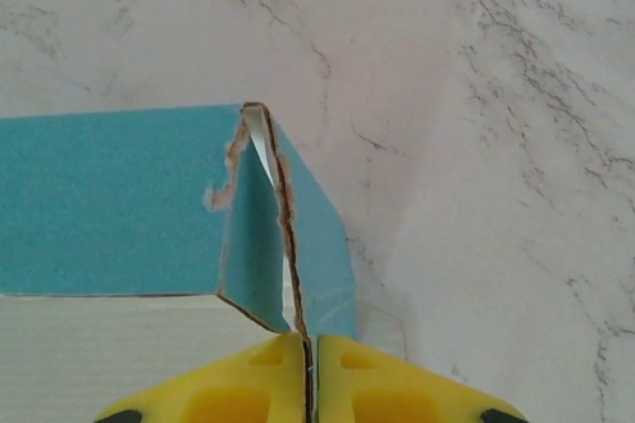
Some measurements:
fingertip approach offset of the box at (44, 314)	9.4 centimetres
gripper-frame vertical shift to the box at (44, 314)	down by 7.2 centimetres
